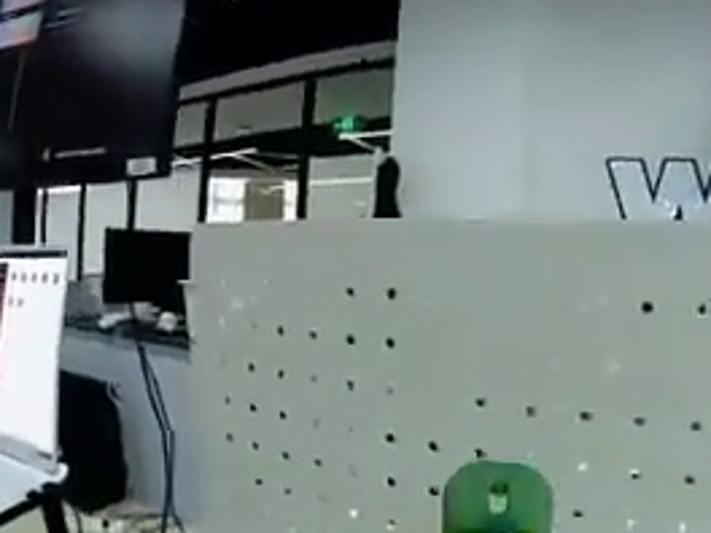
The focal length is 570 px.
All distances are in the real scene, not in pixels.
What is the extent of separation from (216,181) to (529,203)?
9.244 feet

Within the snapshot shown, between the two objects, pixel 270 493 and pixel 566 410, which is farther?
pixel 270 493

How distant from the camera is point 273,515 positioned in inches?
13.86

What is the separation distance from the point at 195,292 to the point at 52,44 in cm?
33.6

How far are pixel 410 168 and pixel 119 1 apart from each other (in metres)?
2.413

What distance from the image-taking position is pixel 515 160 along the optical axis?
2565 millimetres

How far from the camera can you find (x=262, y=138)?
428.1 centimetres

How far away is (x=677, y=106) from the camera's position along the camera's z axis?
2.278m

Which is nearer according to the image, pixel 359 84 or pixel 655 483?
pixel 655 483

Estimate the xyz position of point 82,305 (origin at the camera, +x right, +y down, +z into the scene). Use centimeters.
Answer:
(-168.4, 22.4, 318.2)

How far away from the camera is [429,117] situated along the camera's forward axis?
9.151ft

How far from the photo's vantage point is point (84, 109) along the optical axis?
488 mm

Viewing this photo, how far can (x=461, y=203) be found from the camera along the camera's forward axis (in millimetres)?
2703

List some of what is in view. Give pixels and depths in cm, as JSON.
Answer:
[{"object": "small green plastic hook", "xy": [496, 502], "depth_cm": 11.3}]

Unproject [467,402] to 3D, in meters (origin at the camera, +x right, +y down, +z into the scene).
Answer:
(0.054, 0.067, 0.271)

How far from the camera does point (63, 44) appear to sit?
494 millimetres

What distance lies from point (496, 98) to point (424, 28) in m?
0.592

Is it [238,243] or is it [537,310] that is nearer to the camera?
[537,310]
